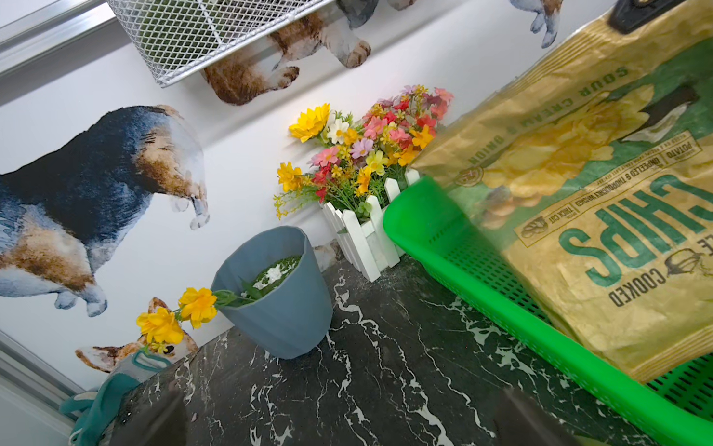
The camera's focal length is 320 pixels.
- Give the pixel coordinates of a teal glove.
- [94, 407]
- How long would a straight line from point [112, 111] to point [244, 276] be (cm)?
- Approx. 25.4 centimetres.
